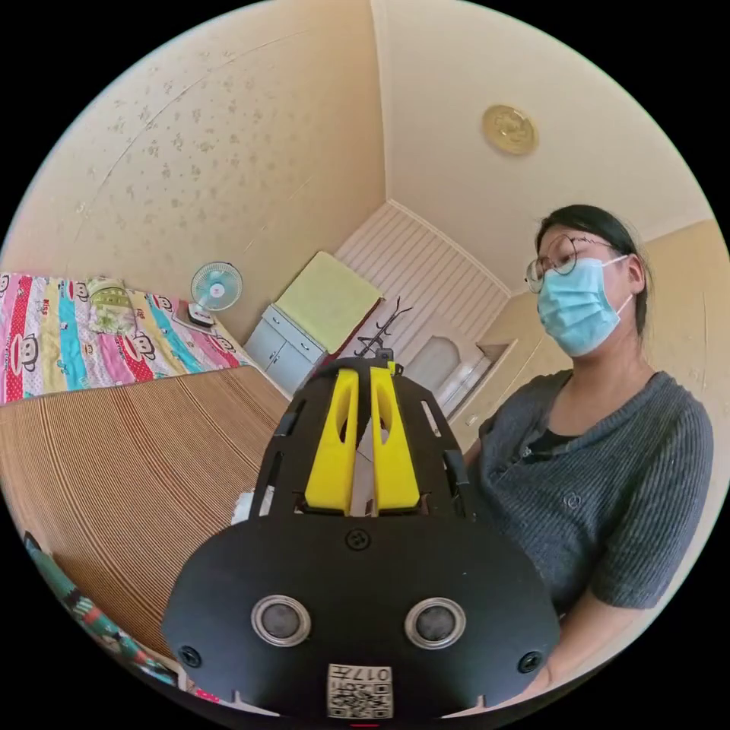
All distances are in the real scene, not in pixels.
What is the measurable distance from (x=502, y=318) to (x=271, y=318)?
8.036 ft

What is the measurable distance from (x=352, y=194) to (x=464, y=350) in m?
1.993

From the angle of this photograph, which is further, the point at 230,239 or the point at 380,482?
the point at 230,239

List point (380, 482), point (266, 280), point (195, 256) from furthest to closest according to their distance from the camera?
point (266, 280)
point (195, 256)
point (380, 482)

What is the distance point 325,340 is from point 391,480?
6.680 ft

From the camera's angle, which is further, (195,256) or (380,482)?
(195,256)

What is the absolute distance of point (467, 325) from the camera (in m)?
2.206

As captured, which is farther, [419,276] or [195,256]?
[419,276]

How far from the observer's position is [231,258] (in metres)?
1.209

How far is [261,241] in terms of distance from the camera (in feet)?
4.365

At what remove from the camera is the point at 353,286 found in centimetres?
201.3

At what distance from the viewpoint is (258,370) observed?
3.972 feet

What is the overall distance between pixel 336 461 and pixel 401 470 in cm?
2.3

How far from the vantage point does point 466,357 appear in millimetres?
2205

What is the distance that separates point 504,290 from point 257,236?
262.6 centimetres

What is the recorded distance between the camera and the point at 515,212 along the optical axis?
123.8 cm

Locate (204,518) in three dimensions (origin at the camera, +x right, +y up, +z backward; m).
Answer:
(-0.443, -0.399, -0.399)

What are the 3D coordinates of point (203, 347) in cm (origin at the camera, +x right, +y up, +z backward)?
(-88.3, 13.5, -95.2)

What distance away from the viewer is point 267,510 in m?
0.057

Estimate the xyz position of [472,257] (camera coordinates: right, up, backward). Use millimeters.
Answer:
(1267, 1375, -2173)

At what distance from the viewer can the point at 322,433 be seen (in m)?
0.081

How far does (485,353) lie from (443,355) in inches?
18.97

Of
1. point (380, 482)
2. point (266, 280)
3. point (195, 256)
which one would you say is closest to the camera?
point (380, 482)
